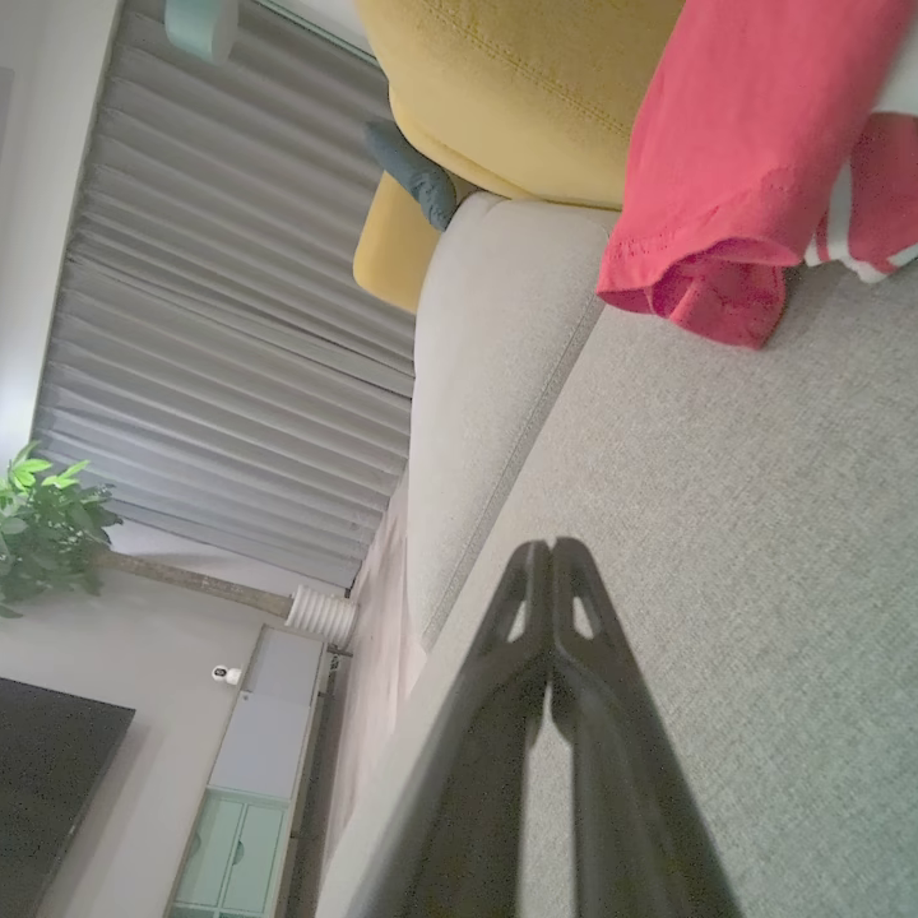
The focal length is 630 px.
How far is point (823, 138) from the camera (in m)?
0.144
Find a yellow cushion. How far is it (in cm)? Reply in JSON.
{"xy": [518, 74], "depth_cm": 47.5}
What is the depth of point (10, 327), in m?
3.357
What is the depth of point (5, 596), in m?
2.995
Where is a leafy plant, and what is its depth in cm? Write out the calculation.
Pixel: (29, 537)
Endpoints: (4, 474), (67, 588)
Span in the image = √((67 − 4)² + (588 − 474)²) = 130 px
Actual span ≈ 66.1 cm
Distance = focal length × actual span ÷ span in the image = 630 × 66.1 ÷ 130 = 320.3 cm
